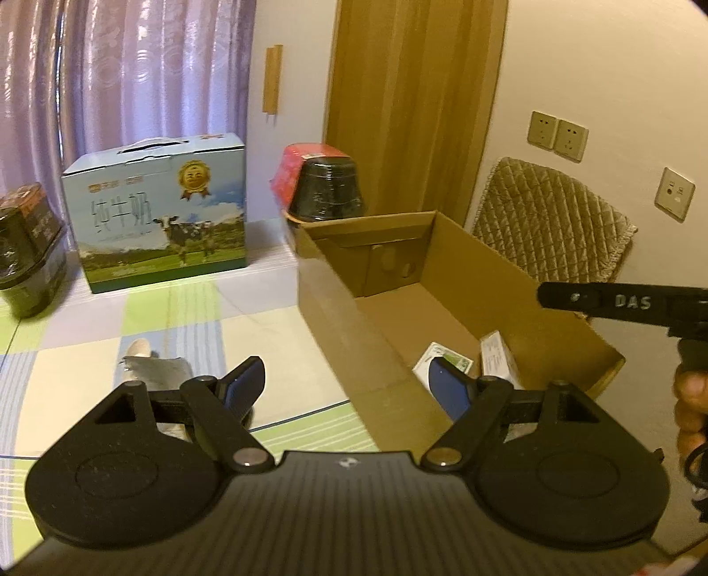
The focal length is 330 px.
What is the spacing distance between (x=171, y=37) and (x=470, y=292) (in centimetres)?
136.6

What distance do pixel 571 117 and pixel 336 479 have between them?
2.881ft

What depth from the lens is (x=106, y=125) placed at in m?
0.923

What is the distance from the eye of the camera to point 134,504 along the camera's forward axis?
3.9 centimetres

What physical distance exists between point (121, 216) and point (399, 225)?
0.399 metres

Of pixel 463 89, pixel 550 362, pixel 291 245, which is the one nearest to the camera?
pixel 550 362

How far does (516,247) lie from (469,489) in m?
0.831

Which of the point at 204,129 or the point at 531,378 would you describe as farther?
the point at 204,129

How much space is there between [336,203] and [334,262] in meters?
0.101

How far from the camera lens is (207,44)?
962 mm

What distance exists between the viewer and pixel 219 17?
0.911 meters

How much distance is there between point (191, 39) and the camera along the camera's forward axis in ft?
3.007

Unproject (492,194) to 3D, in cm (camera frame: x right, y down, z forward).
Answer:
(38.4, -23.4, 81.1)

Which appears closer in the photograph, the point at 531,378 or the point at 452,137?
the point at 531,378

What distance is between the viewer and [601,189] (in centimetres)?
57.8

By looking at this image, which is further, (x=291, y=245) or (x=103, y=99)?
(x=103, y=99)

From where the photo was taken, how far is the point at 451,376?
11.0cm

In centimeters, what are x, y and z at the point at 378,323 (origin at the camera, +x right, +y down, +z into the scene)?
(3.9, 5.9, 45.3)

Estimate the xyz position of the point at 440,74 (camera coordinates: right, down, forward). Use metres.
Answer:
(0.221, -0.502, 0.666)

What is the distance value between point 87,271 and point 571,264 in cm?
94.1

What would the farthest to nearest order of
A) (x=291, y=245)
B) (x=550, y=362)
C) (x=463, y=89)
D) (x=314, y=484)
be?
(x=463, y=89) > (x=291, y=245) > (x=550, y=362) > (x=314, y=484)

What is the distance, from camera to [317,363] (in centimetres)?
38.3

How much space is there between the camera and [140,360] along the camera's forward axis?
278mm
